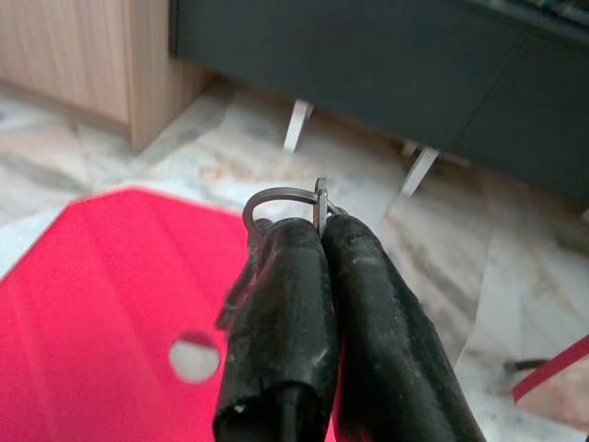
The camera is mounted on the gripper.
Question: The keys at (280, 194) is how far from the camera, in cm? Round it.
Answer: 12

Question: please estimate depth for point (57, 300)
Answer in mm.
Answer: 232

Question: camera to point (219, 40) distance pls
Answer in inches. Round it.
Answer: 35

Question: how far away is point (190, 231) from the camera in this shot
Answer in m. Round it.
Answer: 0.30

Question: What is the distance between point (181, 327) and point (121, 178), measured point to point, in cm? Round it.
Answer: 74

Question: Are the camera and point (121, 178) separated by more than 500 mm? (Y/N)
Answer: Y

